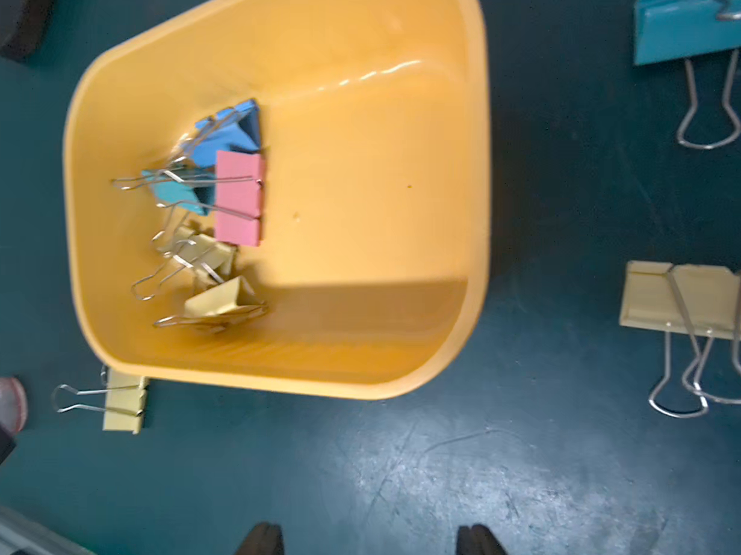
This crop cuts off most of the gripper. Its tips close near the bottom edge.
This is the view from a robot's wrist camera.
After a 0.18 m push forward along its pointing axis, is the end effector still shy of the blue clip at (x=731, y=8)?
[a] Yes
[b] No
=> b
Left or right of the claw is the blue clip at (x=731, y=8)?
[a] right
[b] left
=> a
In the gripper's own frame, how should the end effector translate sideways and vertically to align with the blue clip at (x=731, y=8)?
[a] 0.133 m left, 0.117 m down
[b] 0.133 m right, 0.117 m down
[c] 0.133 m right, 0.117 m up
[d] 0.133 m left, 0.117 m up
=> c
